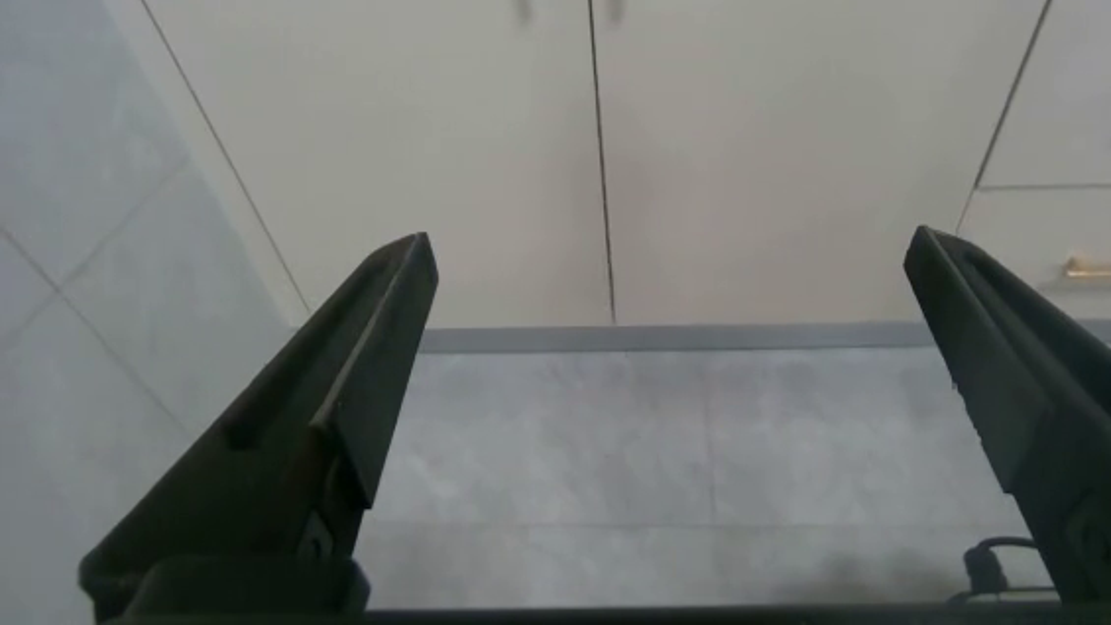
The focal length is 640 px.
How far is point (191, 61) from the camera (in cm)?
60.6
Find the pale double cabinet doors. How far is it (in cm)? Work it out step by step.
Pixel: (787, 95)
Endpoints: (209, 121), (995, 121)
Size in the image = 995 - 209 = 786 px
Physical size ≈ 81.1 cm
Depth = focal length · physical size / size in the image = 640 · 81.1 / 786 = 66.0 cm
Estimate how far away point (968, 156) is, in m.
0.673
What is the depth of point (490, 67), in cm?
60.8
